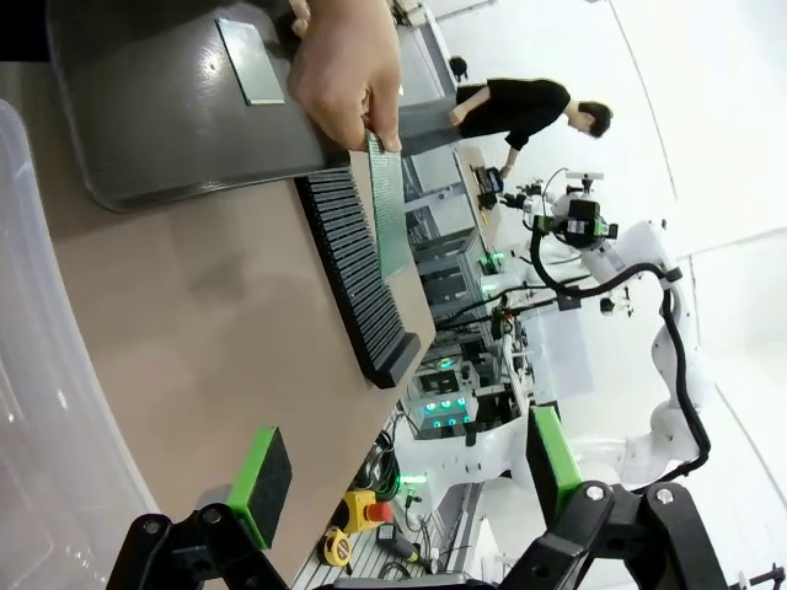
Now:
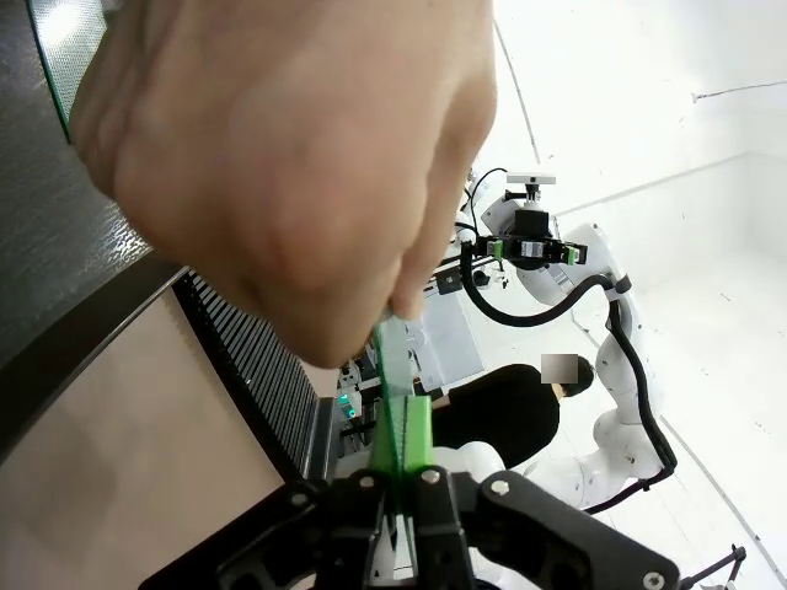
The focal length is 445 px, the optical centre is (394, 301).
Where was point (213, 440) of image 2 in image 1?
[314, 311]
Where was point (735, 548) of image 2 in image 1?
[775, 568]
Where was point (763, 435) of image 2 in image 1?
out of view
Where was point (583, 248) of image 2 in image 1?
[614, 226]
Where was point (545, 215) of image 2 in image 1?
[594, 204]
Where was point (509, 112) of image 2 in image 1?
[648, 147]
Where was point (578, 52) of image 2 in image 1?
[713, 88]
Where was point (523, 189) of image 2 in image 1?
[580, 184]
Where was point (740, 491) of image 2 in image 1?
out of view
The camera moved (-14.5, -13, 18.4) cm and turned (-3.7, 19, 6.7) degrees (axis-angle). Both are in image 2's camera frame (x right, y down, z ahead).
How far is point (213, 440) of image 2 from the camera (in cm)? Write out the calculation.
Match in image 1: (314, 311)
Lens distortion: too large to triangulate
Estimated depth ≈ 37.9 cm
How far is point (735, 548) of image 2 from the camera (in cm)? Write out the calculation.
Match in image 1: (775, 568)
Lens distortion: too large to triangulate
Estimated depth ≈ 75.6 cm
